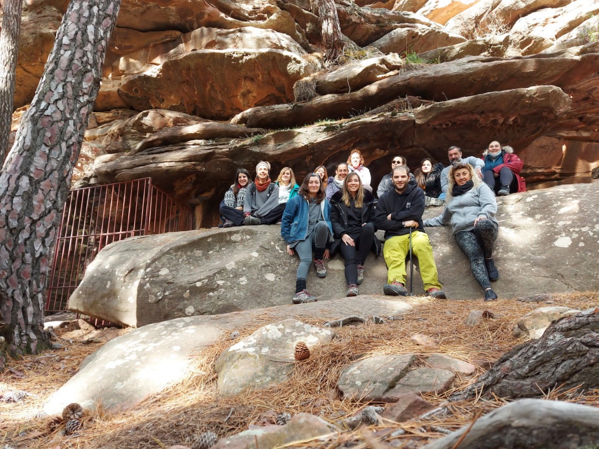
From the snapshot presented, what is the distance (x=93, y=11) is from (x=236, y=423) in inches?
201

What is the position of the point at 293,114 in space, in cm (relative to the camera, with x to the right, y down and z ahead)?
(-13, -252, 932)

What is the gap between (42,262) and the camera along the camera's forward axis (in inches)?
167

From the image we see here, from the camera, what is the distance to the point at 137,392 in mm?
2766

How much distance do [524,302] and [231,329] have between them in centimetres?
288

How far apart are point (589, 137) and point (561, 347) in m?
10.7

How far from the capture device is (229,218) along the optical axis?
7320 millimetres

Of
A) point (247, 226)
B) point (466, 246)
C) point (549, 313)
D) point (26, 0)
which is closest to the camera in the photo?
point (549, 313)

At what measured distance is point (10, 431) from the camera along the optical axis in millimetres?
2436

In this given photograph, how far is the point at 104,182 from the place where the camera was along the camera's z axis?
958 cm

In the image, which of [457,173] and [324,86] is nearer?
[457,173]

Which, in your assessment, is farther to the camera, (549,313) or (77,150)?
(77,150)

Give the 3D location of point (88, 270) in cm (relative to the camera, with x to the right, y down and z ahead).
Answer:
(-318, 70, 614)

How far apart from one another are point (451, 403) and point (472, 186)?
189 inches

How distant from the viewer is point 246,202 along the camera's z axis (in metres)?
7.19

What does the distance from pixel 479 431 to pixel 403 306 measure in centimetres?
323

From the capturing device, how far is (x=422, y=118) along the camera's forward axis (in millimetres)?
8109

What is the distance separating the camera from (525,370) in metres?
1.62

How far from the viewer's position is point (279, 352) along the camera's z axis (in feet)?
8.86

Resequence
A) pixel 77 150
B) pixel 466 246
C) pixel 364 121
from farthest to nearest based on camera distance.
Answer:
pixel 364 121 → pixel 466 246 → pixel 77 150

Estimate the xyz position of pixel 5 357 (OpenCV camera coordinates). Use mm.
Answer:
(-2793, 1261, 3863)

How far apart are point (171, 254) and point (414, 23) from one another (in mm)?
11923

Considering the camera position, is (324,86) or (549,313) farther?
(324,86)
